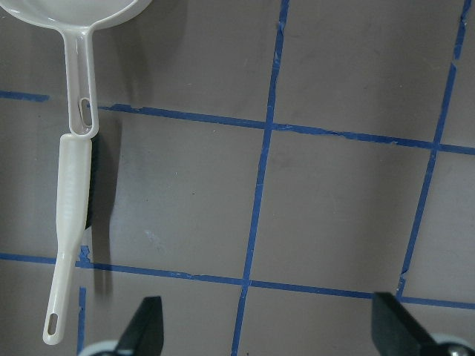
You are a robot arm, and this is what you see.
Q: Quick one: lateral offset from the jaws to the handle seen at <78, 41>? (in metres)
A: 0.191 left
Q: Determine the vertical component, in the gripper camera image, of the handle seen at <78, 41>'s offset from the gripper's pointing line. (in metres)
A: 0.186 up
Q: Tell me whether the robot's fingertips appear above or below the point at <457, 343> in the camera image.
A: above
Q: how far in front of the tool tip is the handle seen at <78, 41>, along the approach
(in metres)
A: 0.237
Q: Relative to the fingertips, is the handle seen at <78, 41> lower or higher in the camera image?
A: higher
